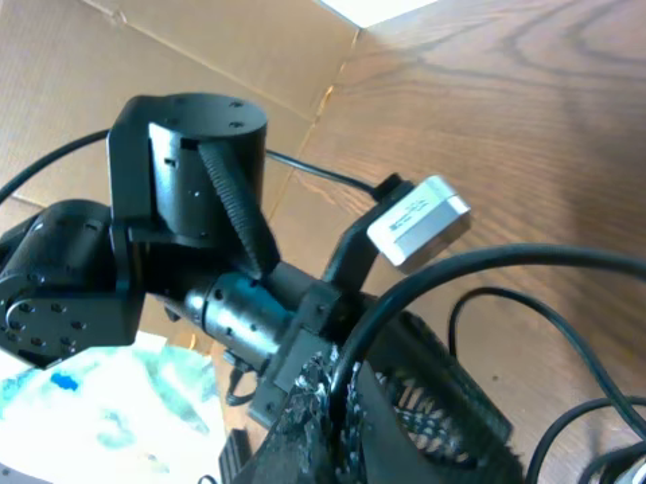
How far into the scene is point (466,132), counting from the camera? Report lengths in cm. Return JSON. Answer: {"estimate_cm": 47.9}
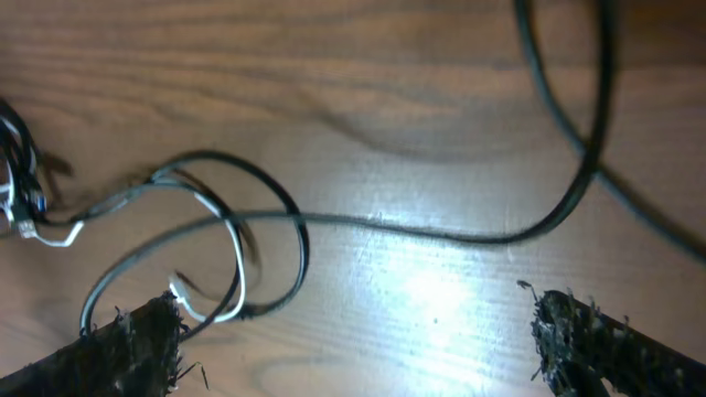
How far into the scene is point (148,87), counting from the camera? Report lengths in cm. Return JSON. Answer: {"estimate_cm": 25.2}
